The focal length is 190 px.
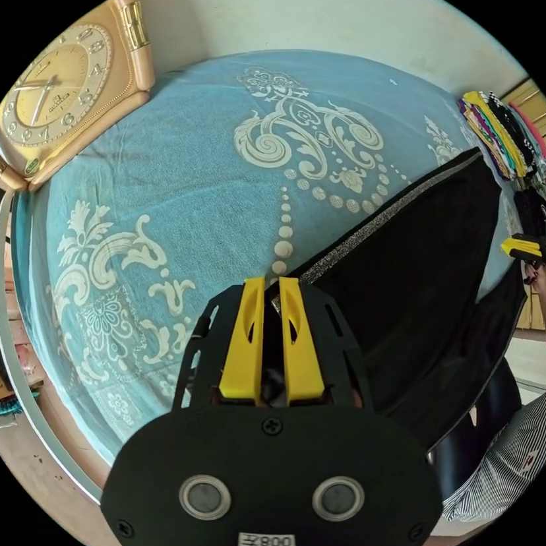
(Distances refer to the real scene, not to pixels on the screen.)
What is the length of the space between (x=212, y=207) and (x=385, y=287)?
0.25m

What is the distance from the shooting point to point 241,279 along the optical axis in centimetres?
21.3

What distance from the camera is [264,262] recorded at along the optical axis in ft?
0.72

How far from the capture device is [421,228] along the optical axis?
236 mm

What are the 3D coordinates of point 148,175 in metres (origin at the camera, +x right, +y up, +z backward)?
(-0.181, 0.146, -0.215)

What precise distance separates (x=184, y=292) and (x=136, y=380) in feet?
0.48

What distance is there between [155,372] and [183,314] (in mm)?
90

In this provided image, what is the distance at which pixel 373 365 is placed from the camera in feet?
0.67

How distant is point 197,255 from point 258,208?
0.308 ft

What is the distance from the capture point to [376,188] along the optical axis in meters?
0.24

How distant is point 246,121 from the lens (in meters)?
0.23

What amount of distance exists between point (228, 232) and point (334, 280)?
0.14 metres

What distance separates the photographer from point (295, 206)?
22.9cm

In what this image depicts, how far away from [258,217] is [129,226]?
17.9 centimetres

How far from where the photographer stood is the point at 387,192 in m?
0.25

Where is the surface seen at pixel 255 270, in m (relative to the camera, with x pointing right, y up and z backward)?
(-0.020, 0.004, -0.216)

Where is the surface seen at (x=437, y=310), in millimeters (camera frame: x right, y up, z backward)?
(267, -56, -224)

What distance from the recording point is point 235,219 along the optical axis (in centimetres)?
22.1
